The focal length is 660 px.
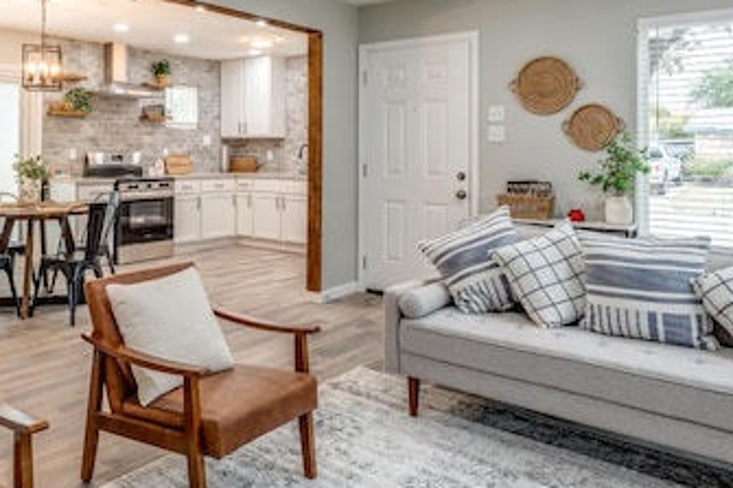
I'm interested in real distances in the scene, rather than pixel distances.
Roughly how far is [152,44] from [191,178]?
166 cm

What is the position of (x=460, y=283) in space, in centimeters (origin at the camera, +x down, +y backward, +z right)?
(18, -342, 44)

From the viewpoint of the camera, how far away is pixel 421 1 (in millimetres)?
5476

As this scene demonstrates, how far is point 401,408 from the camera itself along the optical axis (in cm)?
342

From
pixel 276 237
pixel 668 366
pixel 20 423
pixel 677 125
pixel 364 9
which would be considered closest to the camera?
pixel 20 423

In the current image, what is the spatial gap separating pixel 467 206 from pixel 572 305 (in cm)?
228

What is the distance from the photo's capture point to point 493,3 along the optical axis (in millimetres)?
5172

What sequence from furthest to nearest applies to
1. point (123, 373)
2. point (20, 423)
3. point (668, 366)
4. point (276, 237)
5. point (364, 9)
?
1. point (276, 237)
2. point (364, 9)
3. point (668, 366)
4. point (123, 373)
5. point (20, 423)

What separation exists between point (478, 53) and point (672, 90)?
53.6 inches

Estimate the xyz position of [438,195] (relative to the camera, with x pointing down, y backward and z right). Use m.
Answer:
(-0.41, -5.58, 0.56)

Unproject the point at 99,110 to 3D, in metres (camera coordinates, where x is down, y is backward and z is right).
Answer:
(-1.57, -7.28, -3.15)

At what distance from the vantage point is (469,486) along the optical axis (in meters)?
2.70

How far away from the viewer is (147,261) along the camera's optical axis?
284 inches

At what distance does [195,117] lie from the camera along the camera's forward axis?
8.43 meters

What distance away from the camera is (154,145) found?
315 inches

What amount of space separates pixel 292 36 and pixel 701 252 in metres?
4.86

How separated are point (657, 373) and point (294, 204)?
224 inches

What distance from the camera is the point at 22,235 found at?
17.4 ft

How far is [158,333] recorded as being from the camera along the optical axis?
2.32 m

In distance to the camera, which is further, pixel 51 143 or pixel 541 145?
pixel 51 143

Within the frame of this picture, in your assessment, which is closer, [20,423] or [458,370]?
[20,423]

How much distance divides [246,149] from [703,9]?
5974 millimetres

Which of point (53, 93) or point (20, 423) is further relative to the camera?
point (53, 93)
